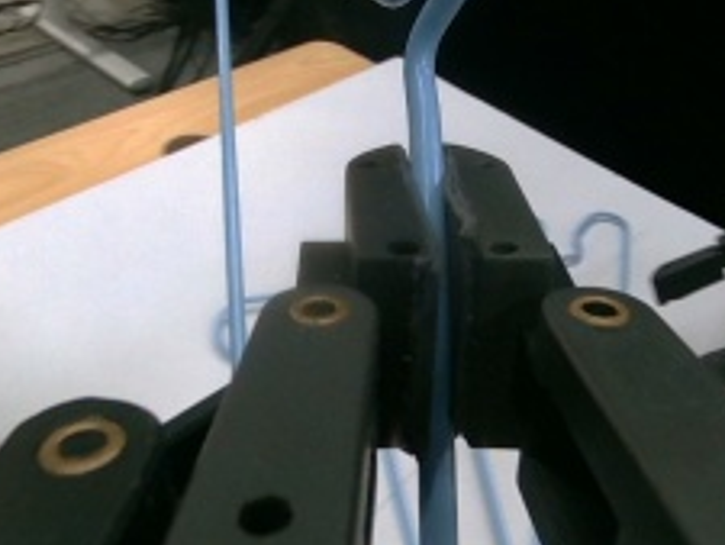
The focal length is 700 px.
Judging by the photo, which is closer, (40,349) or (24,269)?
(40,349)

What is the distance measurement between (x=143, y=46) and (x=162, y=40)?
0.07 meters

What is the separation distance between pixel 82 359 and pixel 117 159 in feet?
0.72

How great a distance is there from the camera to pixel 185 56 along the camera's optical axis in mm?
1935

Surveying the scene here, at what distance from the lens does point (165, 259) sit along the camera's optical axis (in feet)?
1.48

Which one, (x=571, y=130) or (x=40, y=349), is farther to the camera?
(x=571, y=130)

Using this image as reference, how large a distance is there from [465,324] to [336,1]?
164.3 centimetres

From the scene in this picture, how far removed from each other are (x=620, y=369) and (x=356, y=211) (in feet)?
0.15

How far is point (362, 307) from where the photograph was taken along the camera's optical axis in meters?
0.08

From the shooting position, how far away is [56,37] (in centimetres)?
187.8

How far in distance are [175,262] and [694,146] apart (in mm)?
805

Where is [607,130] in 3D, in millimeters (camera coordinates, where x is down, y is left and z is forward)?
(-213, -369, 1042)

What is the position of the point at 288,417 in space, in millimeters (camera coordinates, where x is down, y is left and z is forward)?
(13, 7, 63)

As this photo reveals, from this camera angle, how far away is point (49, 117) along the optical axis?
1.64 meters

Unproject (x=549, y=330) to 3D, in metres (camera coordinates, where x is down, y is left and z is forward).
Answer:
(0.006, -0.021, 0.077)

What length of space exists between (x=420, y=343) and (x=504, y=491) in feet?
1.00

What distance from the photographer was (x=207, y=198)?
0.50 meters

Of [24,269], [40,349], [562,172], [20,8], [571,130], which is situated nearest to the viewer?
[40,349]

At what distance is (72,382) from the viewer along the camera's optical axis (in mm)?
374

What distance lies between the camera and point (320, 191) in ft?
1.74

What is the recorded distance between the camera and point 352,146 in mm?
579

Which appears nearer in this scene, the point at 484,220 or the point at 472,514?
the point at 484,220

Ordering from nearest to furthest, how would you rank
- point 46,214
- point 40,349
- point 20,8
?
point 40,349 < point 46,214 < point 20,8
